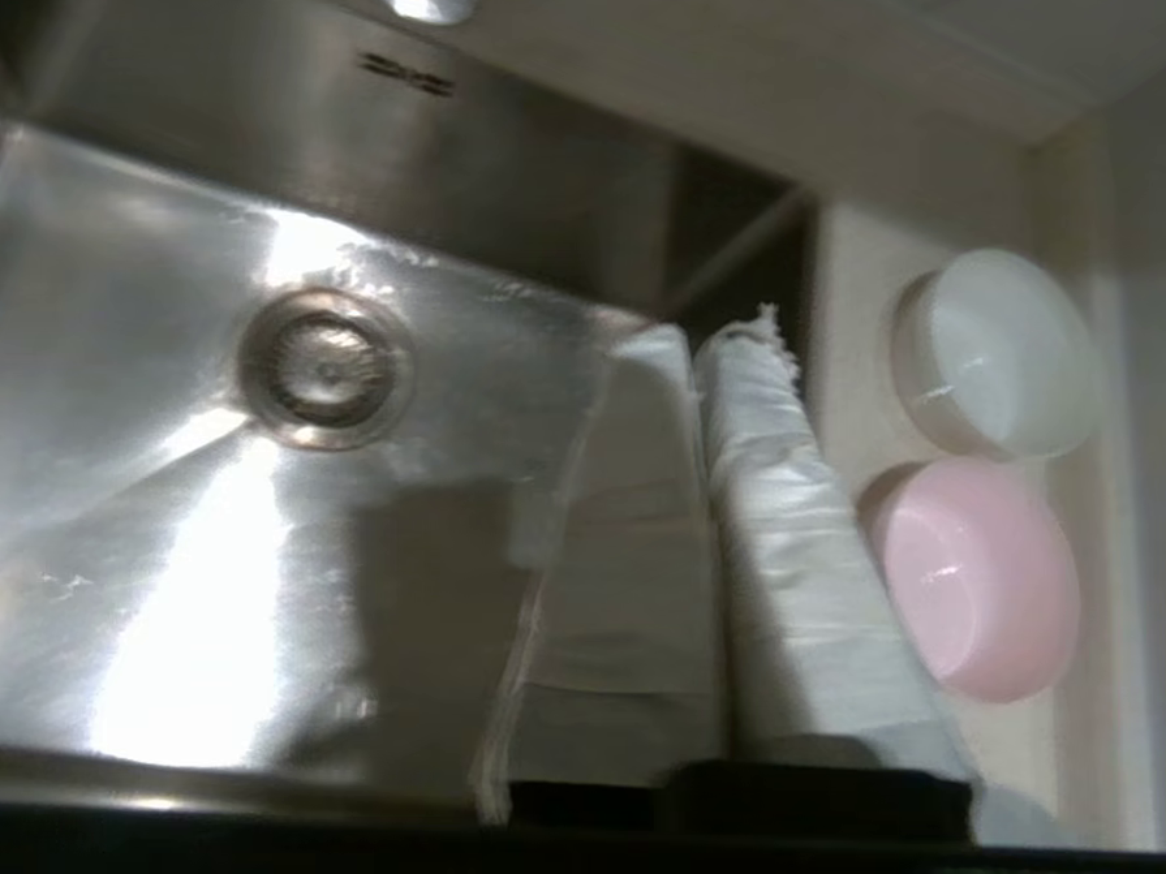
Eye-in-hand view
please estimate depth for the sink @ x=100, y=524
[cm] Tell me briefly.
The sink @ x=100, y=524 has a depth from the camera of 51.0 cm.
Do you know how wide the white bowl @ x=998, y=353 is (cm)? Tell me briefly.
The width of the white bowl @ x=998, y=353 is 12.1 cm.
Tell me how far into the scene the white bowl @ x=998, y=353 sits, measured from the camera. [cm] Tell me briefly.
The white bowl @ x=998, y=353 appears at a camera distance of 47.3 cm.
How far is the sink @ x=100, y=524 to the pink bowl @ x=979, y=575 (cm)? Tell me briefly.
The distance of the sink @ x=100, y=524 from the pink bowl @ x=979, y=575 is about 51.4 cm.
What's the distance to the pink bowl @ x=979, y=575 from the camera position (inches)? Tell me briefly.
From the lens, the pink bowl @ x=979, y=575 is about 17.8 in away.
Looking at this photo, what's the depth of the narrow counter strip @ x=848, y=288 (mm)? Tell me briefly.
The narrow counter strip @ x=848, y=288 appears at a camera distance of 502 mm.
